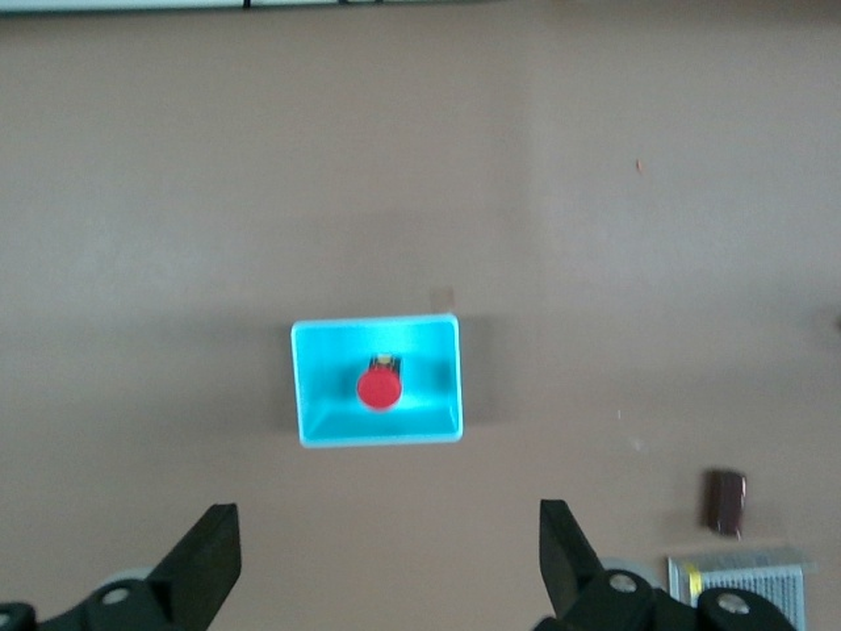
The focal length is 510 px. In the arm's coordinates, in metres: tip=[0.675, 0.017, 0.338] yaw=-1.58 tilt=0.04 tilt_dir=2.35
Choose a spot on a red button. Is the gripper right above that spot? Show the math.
Red button: pixel (377, 387)
Where the gripper would land: (423, 343)
Gap right in the image ≈ -0.038 m
Gap up in the image ≈ -0.025 m
Image right, in the arm's axes = (cos(yaw), sin(yaw)) = (cos(-1.58), sin(-1.58)) = (-0.009, -1.000)
Image up, in the arm's axes = (-sin(yaw), cos(yaw)) = (1.000, -0.009)
Move = gap right × image right + gap up × image up = -0.038 × (-0.009, -1.000) + (-0.025) × (1.000, -0.009) = (-0.025, 0.038) m
Goal = tip + move = (0.675, 0.017) + (-0.025, 0.038) = (0.650, 0.055) m
Length of the move = √((-0.025)² + 0.038²) = 0.045 m
Lined up (within 0.02 m)? 0.045 ≥ 0.02, so no
